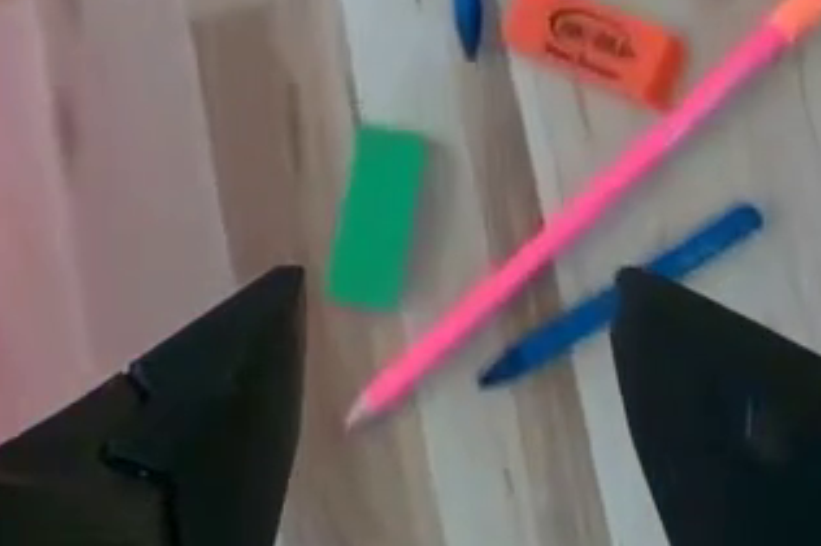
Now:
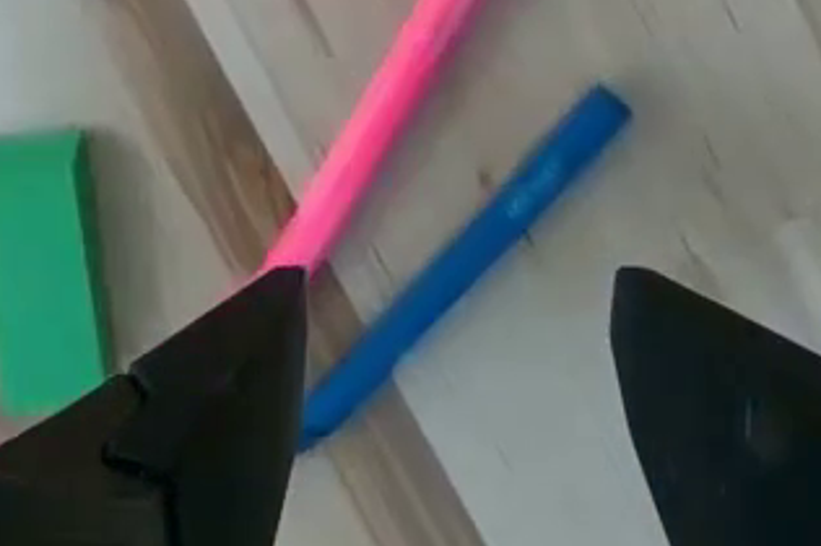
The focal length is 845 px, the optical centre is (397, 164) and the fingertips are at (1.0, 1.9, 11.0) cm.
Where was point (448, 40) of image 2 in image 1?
[663, 152]
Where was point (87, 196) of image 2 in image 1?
[421, 178]
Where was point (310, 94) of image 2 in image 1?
[572, 159]
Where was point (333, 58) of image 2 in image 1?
[592, 143]
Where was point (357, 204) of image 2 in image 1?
[583, 232]
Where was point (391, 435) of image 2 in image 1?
[558, 385]
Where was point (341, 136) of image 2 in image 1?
[585, 189]
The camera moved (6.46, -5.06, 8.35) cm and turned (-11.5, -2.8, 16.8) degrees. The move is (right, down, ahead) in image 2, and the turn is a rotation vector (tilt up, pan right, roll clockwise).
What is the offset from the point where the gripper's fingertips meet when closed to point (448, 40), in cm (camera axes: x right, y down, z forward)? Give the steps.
Match in image 1: (663, 152)
Lens distortion: small
Without the rotation = (663, 152) rotated by (11.5, 2.8, -16.8) degrees = (677, -107)
Disparity in x = 677 - 448 = 229 px
Pixels from centre = 677 - 397 = 280 px
Depth = (focal length * move right - pixels from centre * move ahead) / disparity = (845 * 6.46 - 280 * 8.35) / 229 = (5458.7 - 2338) / 229 = 3120.7 / 229 = 13.6 cm
Right of the camera = (x - centre x) * depth / focal length = (448 - 397) * 13.6 / 845 = 0.8 cm
Down from the camera = (y - centre y) * depth / focal length = (40 - 164) * 13.6 / 845 = -2.0 cm
From the fingertips = (right, down, depth) - fingertips = (0.8, -2.0, 13.6) - (1.0, 1.9, 11.0) = (-0.2, -3.9, 2.6) cm
Between the fingers? no
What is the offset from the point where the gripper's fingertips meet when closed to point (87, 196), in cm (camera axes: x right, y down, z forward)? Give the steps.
Match in image 1: (421, 178)
Lens distortion: small
Without the rotation = (421, 178) rotated by (11.5, 2.8, -16.8) degrees = (441, -5)
Disparity in x = 441 - 87 = 354 px
Pixels from centre = 441 - 397 = 44 px
Depth = (focal length * move right - pixels from centre * move ahead) / disparity = (845 * 6.46 - 44 * 8.35) / 354 = (5458.7 - 367.4) / 354 = 5091.3 / 354 = 14.4 cm
Right of the camera = (x - centre x) * depth / focal length = (87 - 397) * 14.4 / 845 = -5.3 cm
Down from the camera = (y - centre y) * depth / focal length = (196 - 164) * 14.4 / 845 = 0.5 cm
From the fingertips = (right, down, depth) - fingertips = (-5.3, 0.5, 14.4) - (1.0, 1.9, 11.0) = (-6.3, -1.4, 3.4) cm
Between the fingers? no
